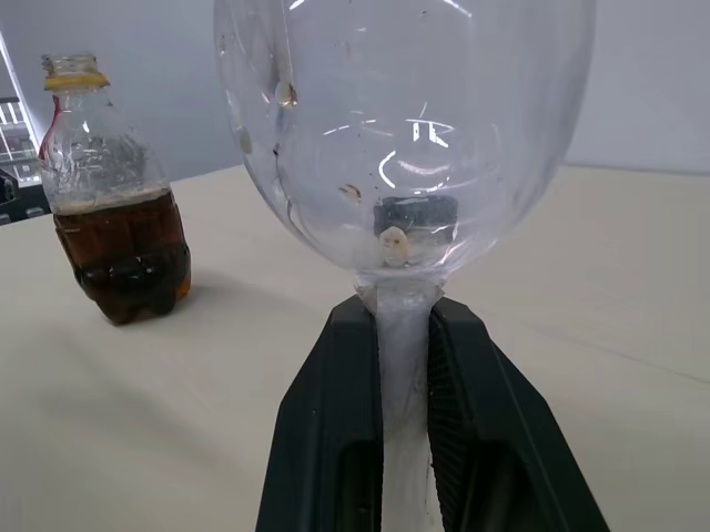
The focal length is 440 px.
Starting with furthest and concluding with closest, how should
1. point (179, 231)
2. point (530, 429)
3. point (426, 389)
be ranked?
point (179, 231)
point (426, 389)
point (530, 429)

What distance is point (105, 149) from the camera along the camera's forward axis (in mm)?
255

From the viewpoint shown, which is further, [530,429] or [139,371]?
[139,371]

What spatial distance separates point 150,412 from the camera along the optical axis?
20.7cm

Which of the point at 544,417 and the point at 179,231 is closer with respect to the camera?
the point at 544,417

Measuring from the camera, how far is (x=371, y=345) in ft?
0.239

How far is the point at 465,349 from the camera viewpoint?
71mm

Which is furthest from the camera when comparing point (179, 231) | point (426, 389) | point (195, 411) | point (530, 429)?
point (179, 231)

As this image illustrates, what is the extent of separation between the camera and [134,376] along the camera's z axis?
23.7 cm

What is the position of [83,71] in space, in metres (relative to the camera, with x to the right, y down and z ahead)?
(-0.149, -0.109, 0.245)

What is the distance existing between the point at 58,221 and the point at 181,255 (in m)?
0.073

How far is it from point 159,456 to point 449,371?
0.519ft

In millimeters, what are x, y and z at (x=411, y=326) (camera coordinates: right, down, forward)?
(12, 12, 82)

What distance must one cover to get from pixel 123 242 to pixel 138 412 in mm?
109

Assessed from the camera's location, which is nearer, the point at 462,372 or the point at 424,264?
the point at 462,372

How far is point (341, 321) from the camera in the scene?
0.078m

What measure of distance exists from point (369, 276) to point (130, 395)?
0.609ft

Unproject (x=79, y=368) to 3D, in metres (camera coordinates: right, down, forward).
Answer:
(-0.154, 0.060, 0.250)

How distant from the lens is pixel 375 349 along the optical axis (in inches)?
2.86

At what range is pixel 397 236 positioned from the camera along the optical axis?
0.289 feet

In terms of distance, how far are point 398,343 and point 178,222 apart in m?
0.245

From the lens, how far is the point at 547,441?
0.199 feet
